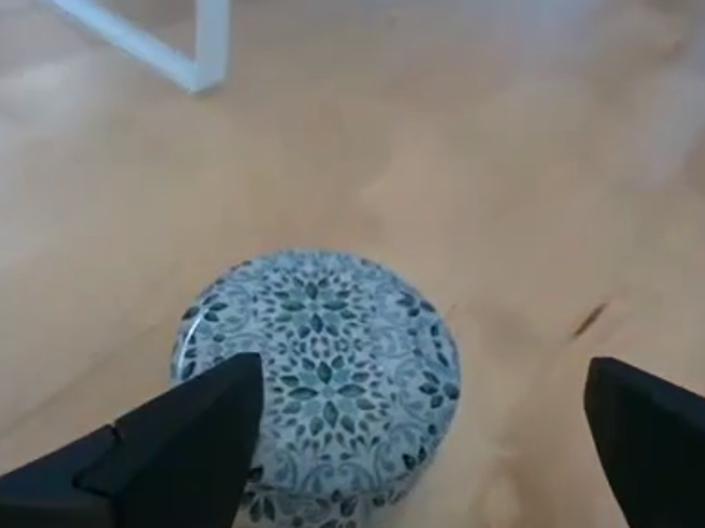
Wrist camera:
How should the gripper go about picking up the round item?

Center the open fingers around its sides, then close them gently so the glossy surface doesn't slip or get scratched.

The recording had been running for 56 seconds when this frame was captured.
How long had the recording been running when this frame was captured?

It had been running for 56 seconds.

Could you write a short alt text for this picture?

A round object with a blue-green floral pattern sits on a pale wooden surface between two dark gripper fingers.

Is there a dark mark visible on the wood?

Yes, there is one.

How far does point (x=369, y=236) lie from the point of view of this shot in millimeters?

approximately 216 mm

